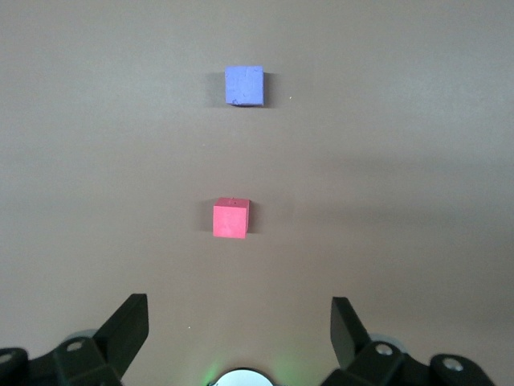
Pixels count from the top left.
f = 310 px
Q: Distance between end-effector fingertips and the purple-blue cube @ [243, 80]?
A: 42.6cm
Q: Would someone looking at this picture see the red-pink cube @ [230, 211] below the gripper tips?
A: No
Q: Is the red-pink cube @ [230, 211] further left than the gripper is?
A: Yes
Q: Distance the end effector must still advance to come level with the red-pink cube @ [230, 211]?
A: 40.0cm
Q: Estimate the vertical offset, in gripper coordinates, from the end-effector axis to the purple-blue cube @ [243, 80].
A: Up: 22.1cm
